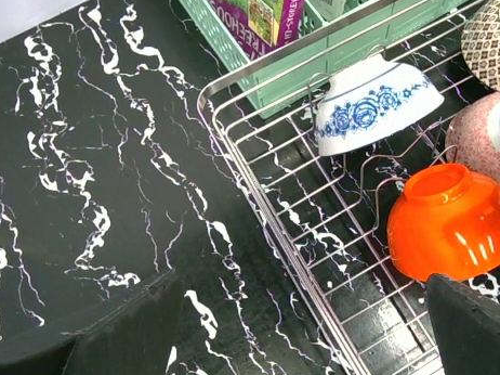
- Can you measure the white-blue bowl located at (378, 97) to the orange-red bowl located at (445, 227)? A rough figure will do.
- around 11 cm
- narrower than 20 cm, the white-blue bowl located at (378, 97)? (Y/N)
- Y
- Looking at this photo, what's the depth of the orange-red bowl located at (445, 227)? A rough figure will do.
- around 32 cm
